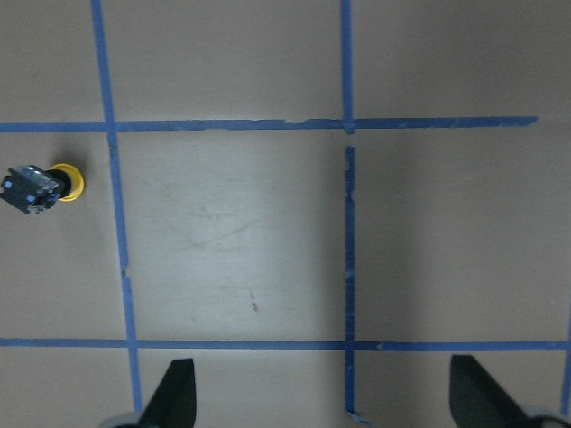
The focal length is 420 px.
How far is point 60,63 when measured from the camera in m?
0.400

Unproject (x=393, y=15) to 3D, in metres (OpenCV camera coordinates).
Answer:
(0.098, -0.180, 0.376)

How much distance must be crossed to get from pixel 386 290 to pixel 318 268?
75 millimetres

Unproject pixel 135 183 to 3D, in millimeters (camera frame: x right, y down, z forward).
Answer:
(-152, -31, 423)

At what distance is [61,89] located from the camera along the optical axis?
406mm

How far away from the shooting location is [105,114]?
0.409 m

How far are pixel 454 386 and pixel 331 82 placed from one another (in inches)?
12.22

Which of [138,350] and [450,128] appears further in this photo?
[138,350]

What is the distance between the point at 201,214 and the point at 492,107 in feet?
0.982

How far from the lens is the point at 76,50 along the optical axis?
0.397m

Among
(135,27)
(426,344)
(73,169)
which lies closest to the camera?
(135,27)

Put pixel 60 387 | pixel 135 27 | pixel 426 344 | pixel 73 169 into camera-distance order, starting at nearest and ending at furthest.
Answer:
1. pixel 135 27
2. pixel 73 169
3. pixel 426 344
4. pixel 60 387

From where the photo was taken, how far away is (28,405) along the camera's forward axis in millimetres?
489

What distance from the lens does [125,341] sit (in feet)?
1.520

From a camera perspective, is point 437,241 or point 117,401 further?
point 117,401

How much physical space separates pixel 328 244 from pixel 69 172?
0.268 m

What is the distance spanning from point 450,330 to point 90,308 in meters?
0.389

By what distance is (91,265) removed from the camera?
445 mm

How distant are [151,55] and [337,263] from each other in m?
0.273

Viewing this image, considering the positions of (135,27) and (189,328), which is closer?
(135,27)

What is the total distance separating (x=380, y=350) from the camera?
0.451 meters

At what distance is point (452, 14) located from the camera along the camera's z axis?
14.72 inches

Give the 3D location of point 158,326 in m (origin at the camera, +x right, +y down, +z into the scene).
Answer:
(-0.139, 0.123, 0.457)
